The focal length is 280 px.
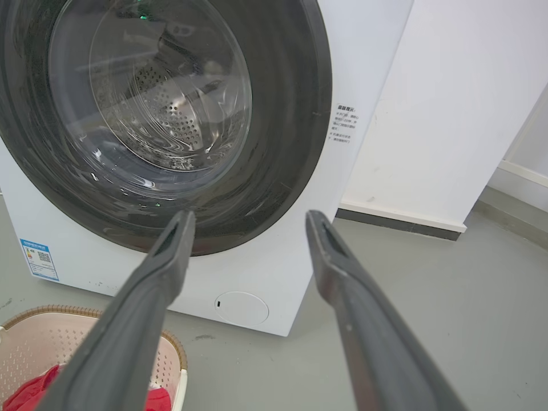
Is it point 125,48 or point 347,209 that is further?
point 347,209

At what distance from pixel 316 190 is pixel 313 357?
40.4cm

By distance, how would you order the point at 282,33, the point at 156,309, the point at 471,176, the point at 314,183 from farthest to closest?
1. the point at 471,176
2. the point at 314,183
3. the point at 282,33
4. the point at 156,309

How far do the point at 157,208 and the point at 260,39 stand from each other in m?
0.284

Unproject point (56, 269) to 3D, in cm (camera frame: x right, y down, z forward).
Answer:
(-48.3, 14.4, 57.8)

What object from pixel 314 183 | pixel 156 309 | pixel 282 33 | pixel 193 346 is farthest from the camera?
pixel 193 346

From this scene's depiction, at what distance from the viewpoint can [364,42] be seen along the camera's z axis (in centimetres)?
33.0

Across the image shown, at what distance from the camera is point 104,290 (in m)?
0.599

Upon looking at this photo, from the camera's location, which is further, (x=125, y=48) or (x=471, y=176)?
(x=471, y=176)

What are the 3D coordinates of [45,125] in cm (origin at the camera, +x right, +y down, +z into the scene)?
(-34.7, -12.2, 38.9)

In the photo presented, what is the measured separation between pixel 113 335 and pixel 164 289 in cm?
2.2

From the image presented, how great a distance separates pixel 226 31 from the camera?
32.2 cm

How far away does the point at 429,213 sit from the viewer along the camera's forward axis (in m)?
1.137

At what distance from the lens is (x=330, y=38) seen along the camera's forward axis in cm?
32.9

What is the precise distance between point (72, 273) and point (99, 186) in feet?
0.928

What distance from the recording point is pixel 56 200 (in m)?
0.433

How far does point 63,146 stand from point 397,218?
1.106 m

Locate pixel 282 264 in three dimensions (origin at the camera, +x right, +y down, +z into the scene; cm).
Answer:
(1.4, 10.4, 51.0)

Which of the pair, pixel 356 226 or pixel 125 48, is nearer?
pixel 125 48

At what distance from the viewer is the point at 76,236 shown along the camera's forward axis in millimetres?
517

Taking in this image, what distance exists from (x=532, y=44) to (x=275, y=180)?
3.080 feet

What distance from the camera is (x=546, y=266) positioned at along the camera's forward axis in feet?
3.683

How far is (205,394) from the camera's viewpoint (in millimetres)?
516
